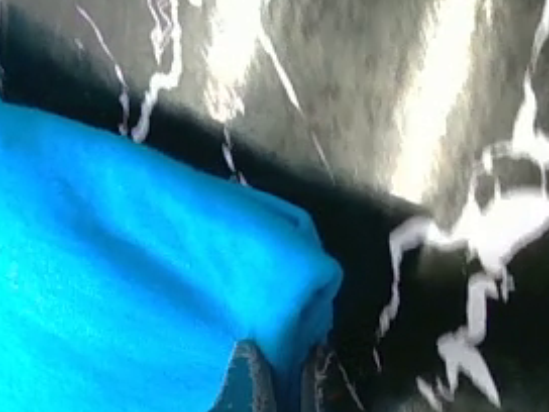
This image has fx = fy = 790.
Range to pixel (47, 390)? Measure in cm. 18.0
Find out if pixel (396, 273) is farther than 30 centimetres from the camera No.
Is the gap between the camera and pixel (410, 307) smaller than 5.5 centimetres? No.
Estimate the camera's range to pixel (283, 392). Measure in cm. 12.0
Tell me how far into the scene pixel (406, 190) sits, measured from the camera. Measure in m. 0.131
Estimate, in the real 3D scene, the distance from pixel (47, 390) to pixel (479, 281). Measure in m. 0.105
